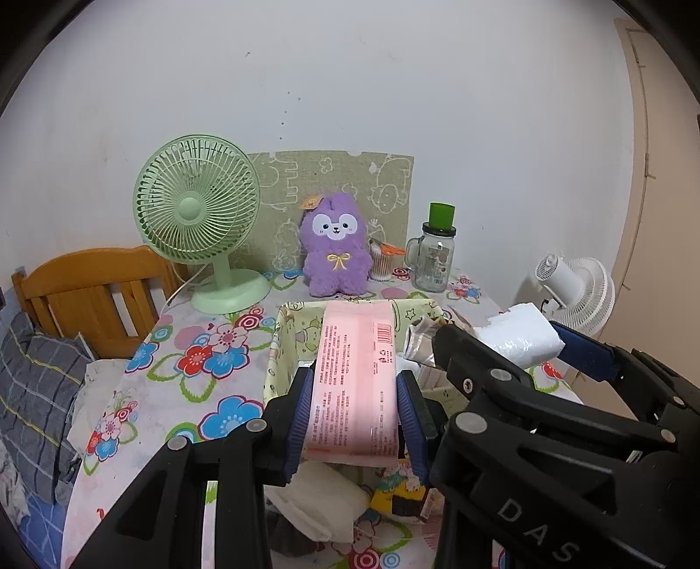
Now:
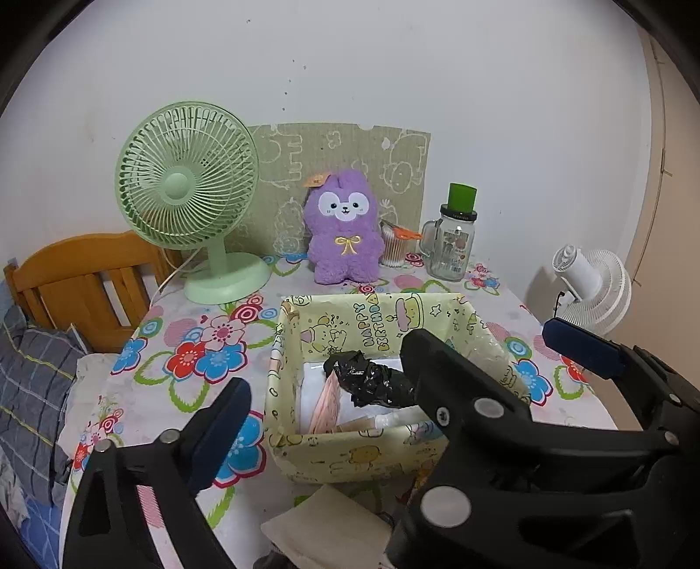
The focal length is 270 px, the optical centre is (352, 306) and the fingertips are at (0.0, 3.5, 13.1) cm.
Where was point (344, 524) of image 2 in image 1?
[328, 485]
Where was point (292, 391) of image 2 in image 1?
[287, 378]
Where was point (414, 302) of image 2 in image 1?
[391, 307]
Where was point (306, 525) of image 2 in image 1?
[297, 484]
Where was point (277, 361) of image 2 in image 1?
[274, 350]
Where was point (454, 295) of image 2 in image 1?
[426, 300]
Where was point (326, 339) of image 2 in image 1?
[317, 340]
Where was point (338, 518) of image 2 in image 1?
[323, 480]
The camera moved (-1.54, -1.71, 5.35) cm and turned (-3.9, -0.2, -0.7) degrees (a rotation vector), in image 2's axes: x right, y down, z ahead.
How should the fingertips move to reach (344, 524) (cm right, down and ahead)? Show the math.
In image 1: (328, 485)
Lens distortion: too large to triangulate
Estimated depth ≈ 14.2 cm
Right of the camera ≈ -0.6 cm
Down from the camera ≈ 15.2 cm
From the fingertips = (right, down, depth) − fingertips = (-0.6, 15.2, 14.2) − (0.0, 3.5, 13.1) = (-0.6, 11.7, 1.1) cm
Is that point where the fingertips would close? no
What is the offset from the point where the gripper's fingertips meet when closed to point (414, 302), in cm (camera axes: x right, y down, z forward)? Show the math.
In image 1: (391, 307)
Lens distortion: small
Without the rotation = (391, 307) rotated by (3.9, 0.2, 0.7) degrees = (392, 289)
Shift in x = 392 − 414 = -22 px
Pixels from centre = 392 − 352 = 40 px
Depth = (focal length × move right − pixels from centre × move ahead) / shift = (270 × (-1.54) − 40 × 5.35) / (-22) = (-415.8 − 214) / (-22) = -629.8 / (-22) = 28.6 cm
Right of the camera = (x − centre x) × depth / focal length = (414 − 352) × 28.6 / 270 = 6.6 cm
Down from the camera = (y − centre y) × depth / focal length = (302 − 306) × 28.6 / 270 = -0.4 cm
From the fingertips = (right, down, depth) − fingertips = (6.6, -0.4, 28.6) − (0.0, 3.5, 13.1) = (6.6, -3.9, 15.5) cm
Is that point where the fingertips would close? no
